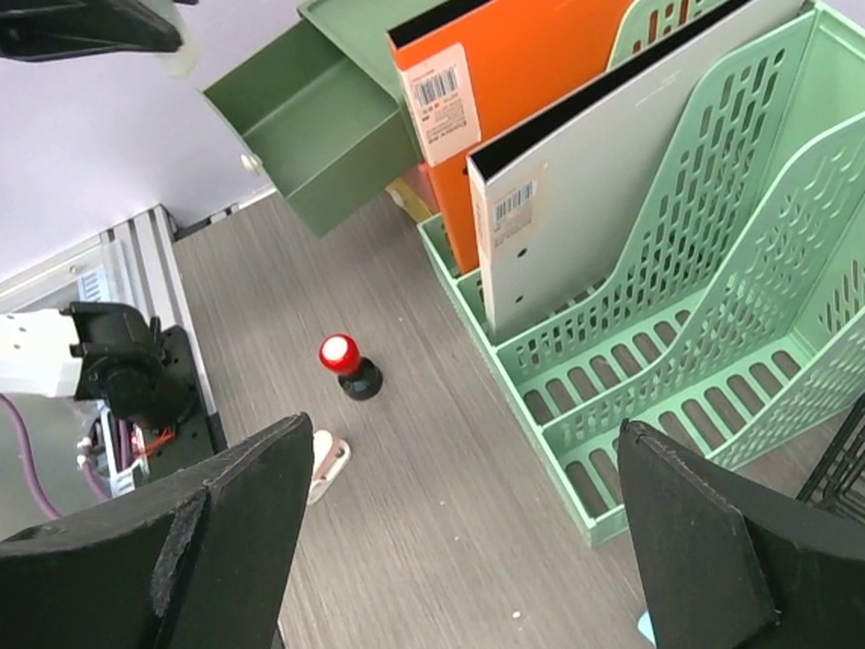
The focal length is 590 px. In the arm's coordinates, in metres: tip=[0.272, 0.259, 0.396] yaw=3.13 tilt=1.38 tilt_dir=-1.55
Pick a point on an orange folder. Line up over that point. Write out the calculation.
Orange folder: pixel (481, 64)
Going straight down, the gripper lands at: (546, 608)
Error right in the image ~ -0.007 m
Error up in the image ~ 0.275 m
Image right, in the arm's axes = (cos(yaw), sin(yaw)) = (cos(3.13), sin(3.13)) = (-1.000, 0.012)
Image up, in the arm's axes = (-sin(yaw), cos(yaw)) = (-0.012, -1.000)
Move = error right * image right + error up * image up = -0.007 * (-1.000, 0.012) + 0.275 * (-0.012, -1.000) = (0.004, -0.275) m
Goal = tip + move = (0.272, 0.259) + (0.004, -0.275) = (0.276, -0.016) m
Distance to move = sqrt(0.004**2 + (-0.275)**2) = 0.275 m
Already lined up (within 0.02 m)? 0.275 >= 0.02, so no
